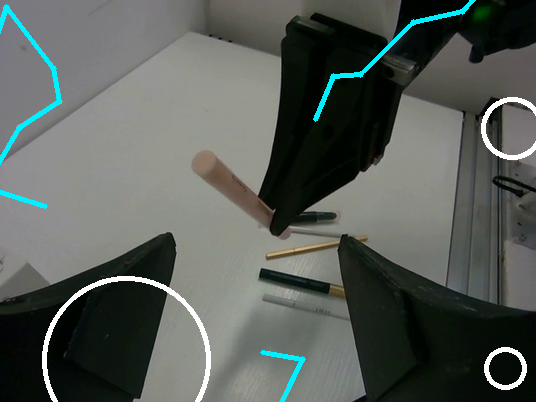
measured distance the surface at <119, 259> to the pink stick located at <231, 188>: 7.2 cm.
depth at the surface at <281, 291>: 42.4 cm.
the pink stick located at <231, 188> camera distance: 17.0 cm.
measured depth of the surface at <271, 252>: 45.6 cm.
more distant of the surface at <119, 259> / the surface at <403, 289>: The surface at <119, 259>.
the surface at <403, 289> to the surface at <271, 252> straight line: 37.8 cm.
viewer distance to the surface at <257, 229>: 48.1 cm.
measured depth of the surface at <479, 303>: 7.5 cm.
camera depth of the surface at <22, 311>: 6.4 cm.
